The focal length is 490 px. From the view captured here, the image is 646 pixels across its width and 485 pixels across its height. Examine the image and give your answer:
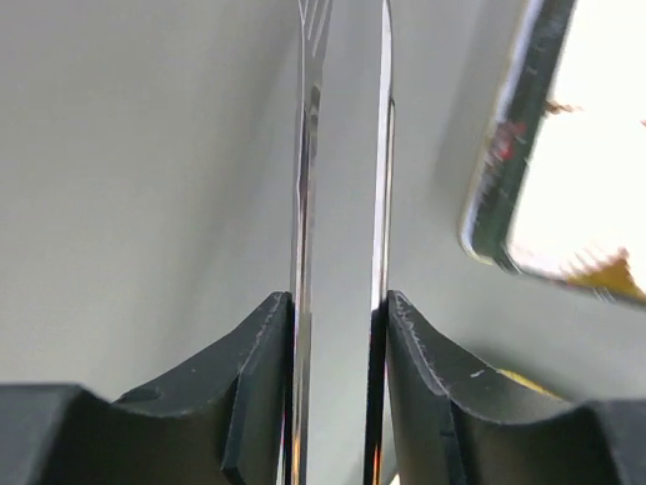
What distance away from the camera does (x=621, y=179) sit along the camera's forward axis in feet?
0.82

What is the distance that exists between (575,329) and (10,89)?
33.5cm

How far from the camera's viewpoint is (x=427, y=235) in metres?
0.27

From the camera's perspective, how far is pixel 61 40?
0.24 meters

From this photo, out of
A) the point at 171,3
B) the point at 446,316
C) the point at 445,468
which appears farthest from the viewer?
the point at 446,316

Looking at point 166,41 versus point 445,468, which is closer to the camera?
point 445,468

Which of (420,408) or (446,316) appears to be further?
(446,316)

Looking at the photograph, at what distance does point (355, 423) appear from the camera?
11.07 inches

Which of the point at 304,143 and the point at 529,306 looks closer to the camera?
the point at 304,143

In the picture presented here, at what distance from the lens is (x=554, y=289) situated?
0.28m

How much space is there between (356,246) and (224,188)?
7.8 centimetres

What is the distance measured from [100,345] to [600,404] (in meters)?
0.27

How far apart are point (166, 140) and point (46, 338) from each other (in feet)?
0.41

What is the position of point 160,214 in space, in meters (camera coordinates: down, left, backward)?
(-0.015, 0.086, -0.259)

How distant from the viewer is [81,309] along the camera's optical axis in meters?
0.26

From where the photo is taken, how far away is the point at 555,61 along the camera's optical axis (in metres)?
0.24

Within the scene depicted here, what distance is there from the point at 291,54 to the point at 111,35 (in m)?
0.09

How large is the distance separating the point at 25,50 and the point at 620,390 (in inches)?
15.09

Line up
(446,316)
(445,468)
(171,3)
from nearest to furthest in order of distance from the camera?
(445,468)
(171,3)
(446,316)

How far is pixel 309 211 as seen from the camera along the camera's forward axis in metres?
0.26

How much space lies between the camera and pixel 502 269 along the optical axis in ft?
0.90

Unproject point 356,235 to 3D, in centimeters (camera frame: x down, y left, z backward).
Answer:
(-0.4, -1.9, -26.8)

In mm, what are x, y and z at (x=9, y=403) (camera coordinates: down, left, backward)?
(11, 22, -35)
